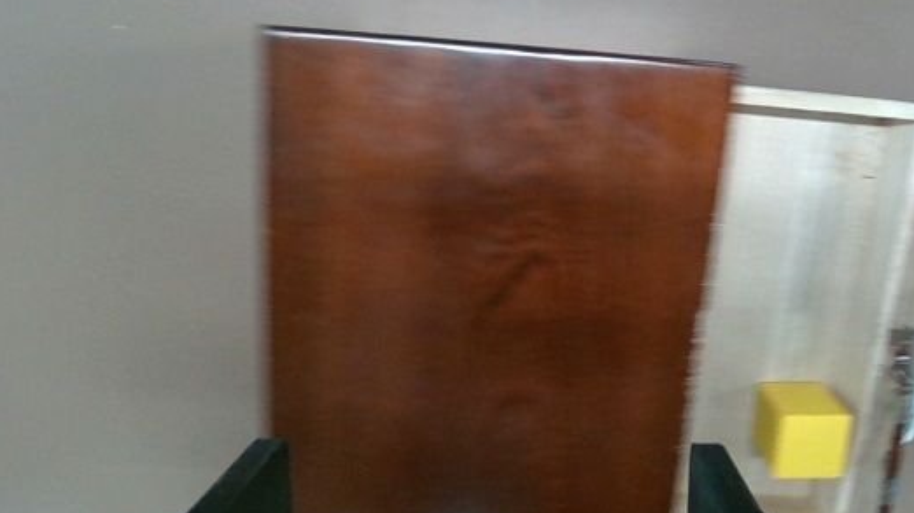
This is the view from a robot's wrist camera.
- Is the dark glossy box at [492, 302] off the gripper's direction of travel by a distance of at most 45 millimetres?
- Yes
- To get to the dark glossy box at [492, 302] in this view, which way must the block at [801, 428] slide, left or right?
- Left
- Which vertical direction in the image is the dark glossy box at [492, 302] from the block at [801, 428]? Answer up or down.
- Up
